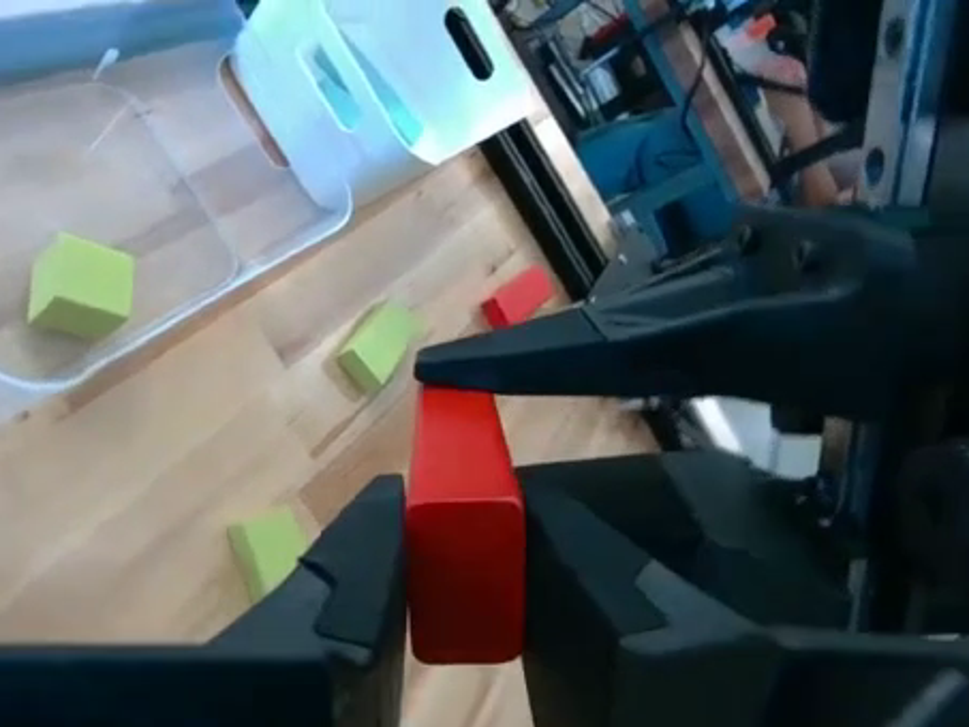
[request] Which of the yellow-green block located at [82, 270] and the red block located at [463, 520] is at the greater distance from the camera?
[reply] The yellow-green block.
[request] Would you mind estimating how wide the yellow-green block located at [82, 270] is (centimeters)?
[reply] Around 3.9 centimeters.
